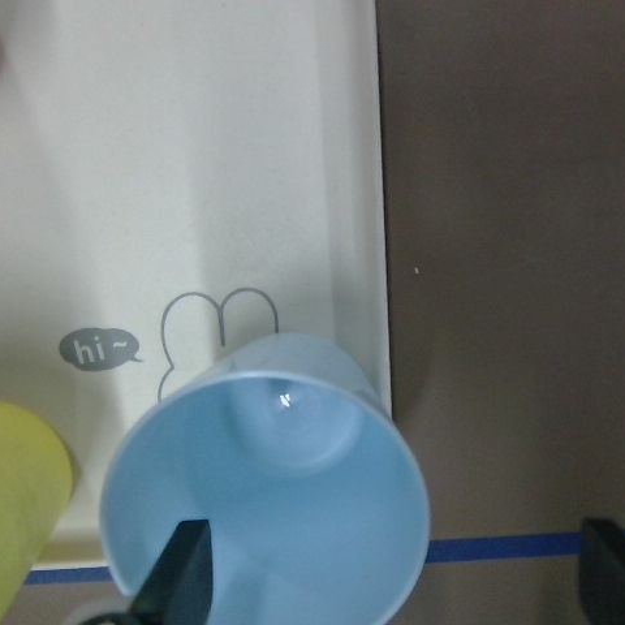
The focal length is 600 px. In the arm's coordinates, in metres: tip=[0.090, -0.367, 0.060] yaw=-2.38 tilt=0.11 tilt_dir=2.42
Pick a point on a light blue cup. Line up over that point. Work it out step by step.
Light blue cup: at (280, 448)
Where the gripper would land: (401, 531)
Offset right in the image ≈ -0.038 m
Offset up in the image ≈ -0.002 m
Image right, in the arm's axes = (cos(yaw), sin(yaw)) = (cos(-2.38), sin(-2.38)) = (-0.724, -0.690)
Image up, in the arm's axes = (-sin(yaw), cos(yaw)) = (0.690, -0.724)
Move = offset right * image right + offset up * image up = -0.038 * (-0.724, -0.690) + (-0.002) * (0.690, -0.724) = (0.026, 0.028) m
Target = tip + move = (0.090, -0.367) + (0.026, 0.028) = (0.116, -0.339) m
Length of the move = sqrt(0.026^2 + 0.028^2) = 0.038 m
Lined up to begin with (within 0.02 m)? 0.038 >= 0.02, so no
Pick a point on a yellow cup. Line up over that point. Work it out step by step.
Yellow cup: at (3, 465)
Where the gripper would land: (401, 531)
Offset right in the image ≈ -0.120 m
Offset up in the image ≈ 0.006 m
Image right, in the arm's axes = (cos(yaw), sin(yaw)) = (cos(-2.38), sin(-2.38)) = (-0.724, -0.690)
Image up, in the arm's axes = (-sin(yaw), cos(yaw)) = (0.690, -0.724)
Move = offset right * image right + offset up * image up = -0.120 * (-0.724, -0.690) + 0.006 * (0.690, -0.724) = (0.091, 0.078) m
Target = tip + move = (0.090, -0.367) + (0.091, 0.078) = (0.181, -0.289) m
Length of the move = sqrt(0.091^2 + 0.078^2) = 0.120 m
Lined up to begin with (within 0.02 m)? 0.120 >= 0.02, so no
